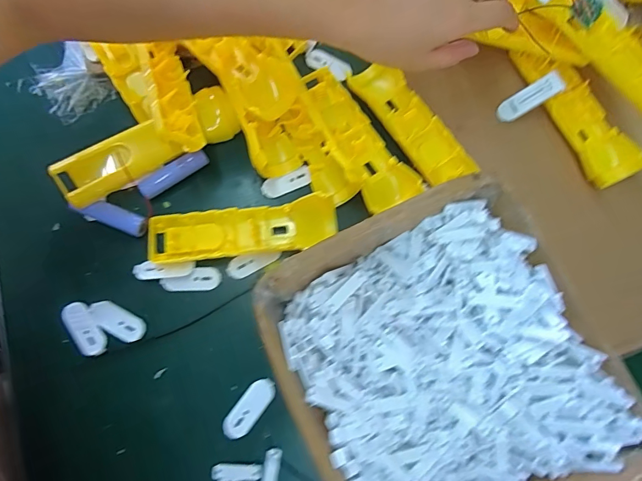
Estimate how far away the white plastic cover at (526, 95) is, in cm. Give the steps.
Edge pixels: (497, 118), (562, 78)
Actual size: about 7.3 cm
Apparent size = sqrt((562 - 497)^2 + (118 - 78)^2) = 76 px
Focal length: about 400 px
Distance from the camera = focal length * actual size / apparent size = 400 * 7.3 / 76 = 38.4 cm
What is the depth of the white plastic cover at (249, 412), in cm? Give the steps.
Edge pixels: (270, 379), (227, 437)
Actual size: about 6.0 cm
Apparent size = sqrt((270 - 227)^2 + (437 - 379)^2) = 72 px
Distance from the camera = focal length * actual size / apparent size = 400 * 6.0 / 72 = 33.3 cm
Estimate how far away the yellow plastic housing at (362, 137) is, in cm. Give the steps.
Edge pixels: (314, 71), (400, 203)
Actual size: about 14.5 cm
Apparent size = sqrt((400 - 314)^2 + (203 - 71)^2) = 158 px
Distance from the camera = focal length * actual size / apparent size = 400 * 14.5 / 158 = 36.7 cm
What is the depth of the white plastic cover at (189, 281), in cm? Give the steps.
Edge pixels: (159, 281), (222, 278)
Actual size: about 5.5 cm
Apparent size = sqrt((222 - 159)^2 + (281 - 278)^2) = 63 px
Distance from the camera = focal length * actual size / apparent size = 400 * 5.5 / 63 = 34.9 cm
